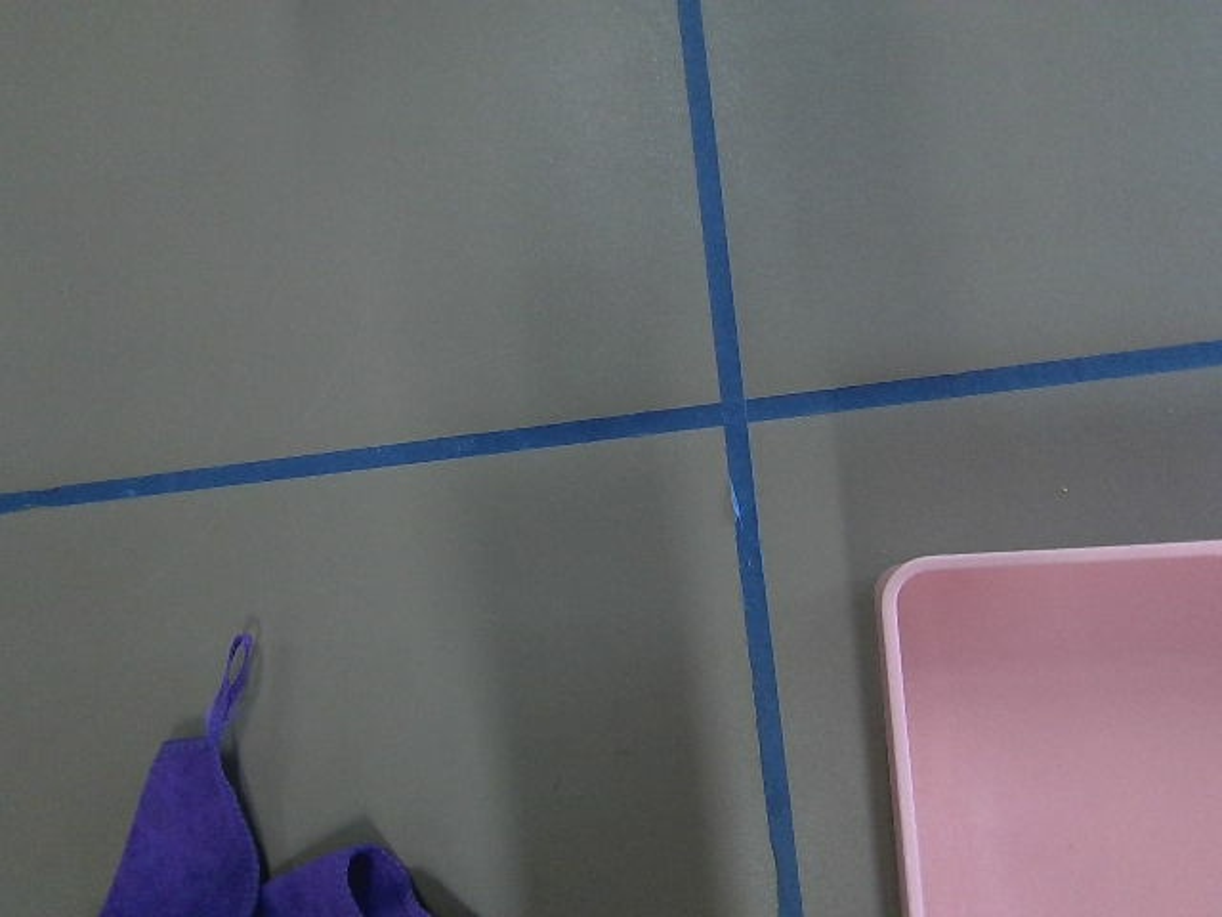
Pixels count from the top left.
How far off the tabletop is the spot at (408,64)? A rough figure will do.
0 cm
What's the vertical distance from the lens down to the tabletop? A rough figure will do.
38 cm
